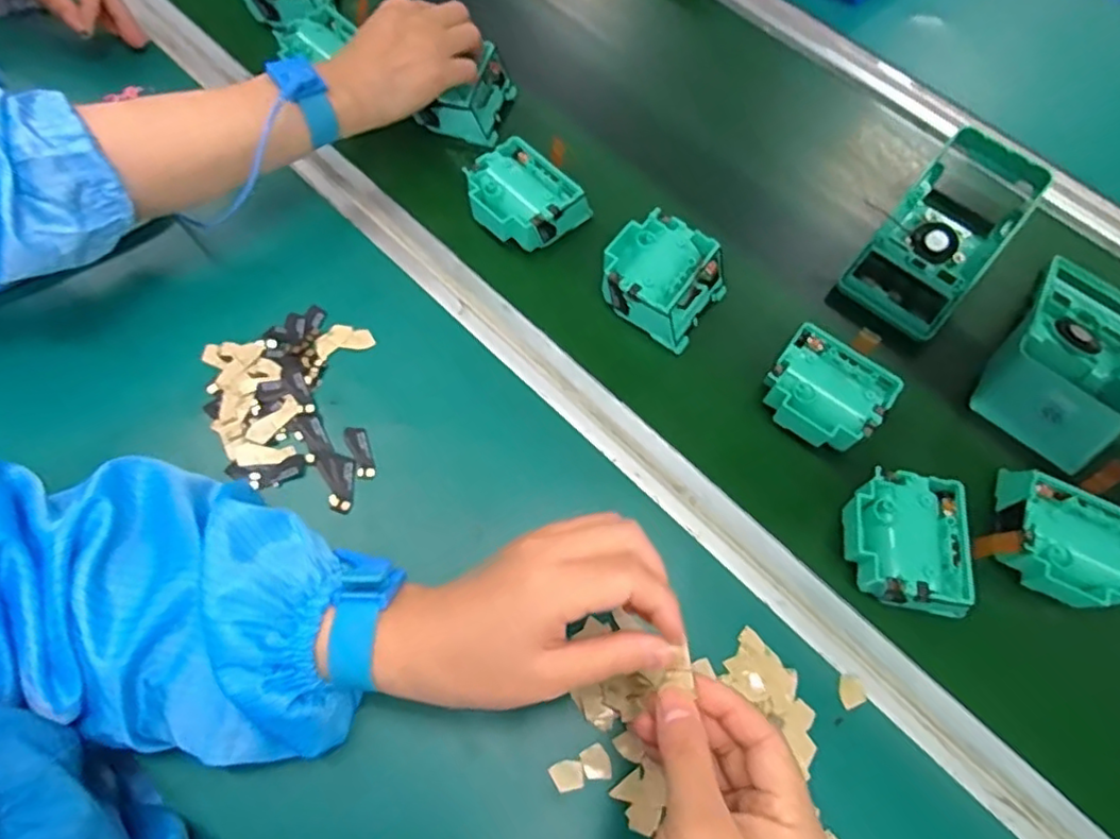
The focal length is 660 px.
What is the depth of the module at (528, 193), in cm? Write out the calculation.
Edge pixels: (476, 158), (567, 233)
Real span ≈ 8.8 cm
Span in pixels = √((567 − 476)² + (233 − 158)²) = 118 px
Distance from the camera = focal length × real span ÷ span in pixels = 660 × 8.8 ÷ 118 = 49.2 cm
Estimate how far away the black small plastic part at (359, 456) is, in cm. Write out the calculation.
Edge pixels: (352, 427), (368, 479)
Real span ≈ 3.4 cm
Span in pixels = √((368 − 352)² + (479 − 427)²) = 54 px
Distance from the camera = focal length × real span ÷ span in pixels = 660 × 3.4 ÷ 54 = 41.6 cm
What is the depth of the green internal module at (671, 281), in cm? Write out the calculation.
Edge pixels: (619, 232), (720, 301)
Real span ≈ 8.7 cm
Span in pixels = √((720 − 619)² + (301 − 232)²) = 122 px
Distance from the camera = focal length × real span ÷ span in pixels = 660 × 8.7 ÷ 122 = 47.1 cm
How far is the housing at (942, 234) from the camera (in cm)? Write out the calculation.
Edge pixels: (1012, 149), (879, 317)
Real span ≈ 16.6 cm
Span in pixels = √((1012 − 879)² + (317 − 149)²) = 214 px
Distance from the camera = focal length × real span ÷ span in pixels = 660 × 16.6 ÷ 214 = 51.2 cm
